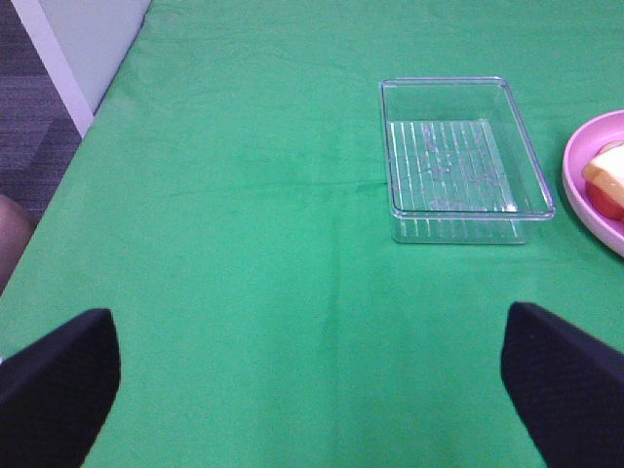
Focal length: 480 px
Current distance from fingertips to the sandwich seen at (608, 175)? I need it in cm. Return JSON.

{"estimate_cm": 43.4}

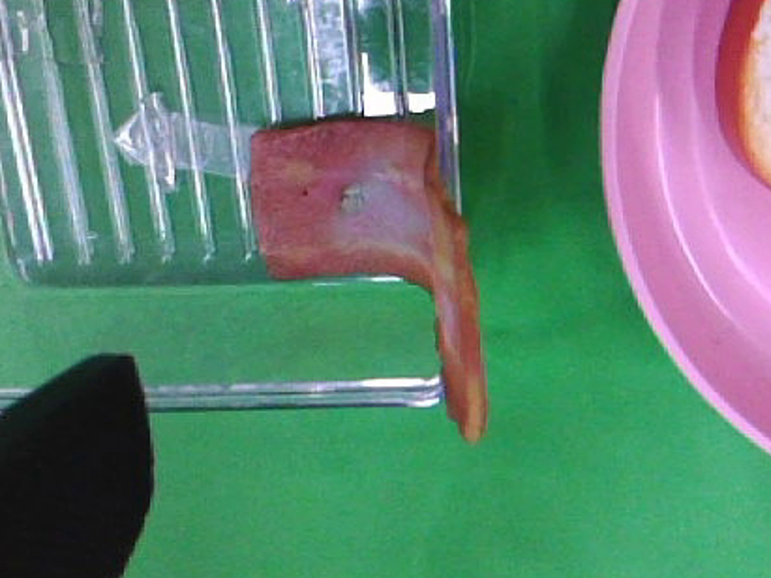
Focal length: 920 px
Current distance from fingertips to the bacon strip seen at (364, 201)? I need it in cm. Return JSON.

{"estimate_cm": 12.8}

